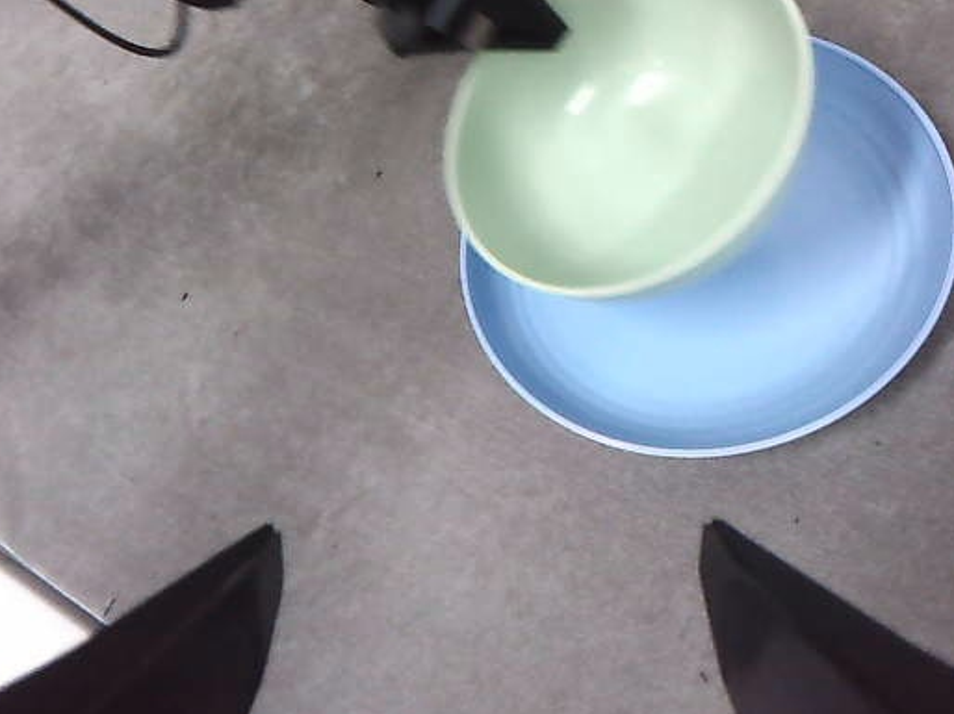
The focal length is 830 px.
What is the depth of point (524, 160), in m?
0.351
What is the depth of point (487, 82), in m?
0.339
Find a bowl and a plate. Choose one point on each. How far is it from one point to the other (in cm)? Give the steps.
Bowl: at (631, 114), depth ≈ 34.9 cm
Plate: at (752, 336), depth ≈ 34.4 cm
Difference in the image plane ≈ 10.5 cm
Depth difference = 34.9 - 34.4 = 0.5 cm
Total distance = sqrt(difference in the image plane^2 + depth difference^2) = sqrt(10.5^2 + 0.5^2) = 10.5 cm
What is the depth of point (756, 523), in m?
0.321
